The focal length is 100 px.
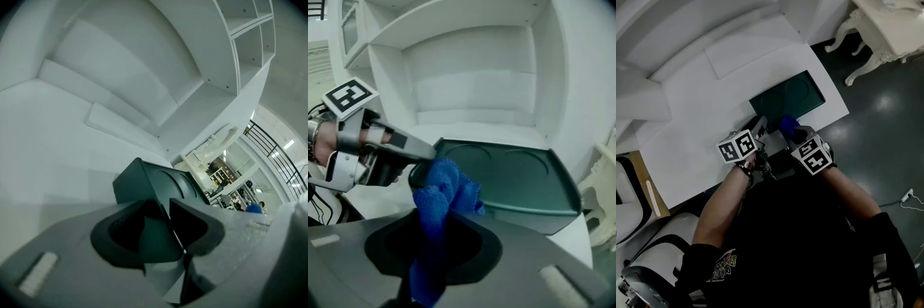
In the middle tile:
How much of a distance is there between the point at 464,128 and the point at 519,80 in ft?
1.186

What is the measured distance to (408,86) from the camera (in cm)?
51.5

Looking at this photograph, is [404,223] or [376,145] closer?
[404,223]

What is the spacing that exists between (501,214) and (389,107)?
0.609m

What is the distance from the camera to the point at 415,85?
54.4 centimetres

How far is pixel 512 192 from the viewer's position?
125 mm

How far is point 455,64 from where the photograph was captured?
44.4 cm

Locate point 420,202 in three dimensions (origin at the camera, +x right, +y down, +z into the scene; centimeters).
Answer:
(-3.3, 4.0, 7.3)

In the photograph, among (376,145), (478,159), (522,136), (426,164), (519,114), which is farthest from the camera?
(519,114)

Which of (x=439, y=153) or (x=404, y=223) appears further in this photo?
(x=439, y=153)

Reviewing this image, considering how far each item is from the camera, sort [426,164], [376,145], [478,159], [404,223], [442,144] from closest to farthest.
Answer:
[404,223], [376,145], [426,164], [478,159], [442,144]

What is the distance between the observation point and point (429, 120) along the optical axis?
2.031ft

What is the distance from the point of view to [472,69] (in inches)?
17.57

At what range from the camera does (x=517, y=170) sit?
0.523ft

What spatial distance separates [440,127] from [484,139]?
0.884 feet

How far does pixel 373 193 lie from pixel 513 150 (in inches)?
13.39

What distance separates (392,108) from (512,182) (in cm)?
59.8

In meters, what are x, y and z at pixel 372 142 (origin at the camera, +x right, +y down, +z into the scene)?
(-0.113, -0.016, 0.098)

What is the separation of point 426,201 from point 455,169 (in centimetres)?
5.0

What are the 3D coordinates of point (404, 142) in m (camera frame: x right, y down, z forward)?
(-0.078, -0.017, 0.125)

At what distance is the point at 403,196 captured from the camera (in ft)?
0.619

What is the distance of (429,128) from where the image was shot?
556 mm

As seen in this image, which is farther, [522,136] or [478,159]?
[522,136]
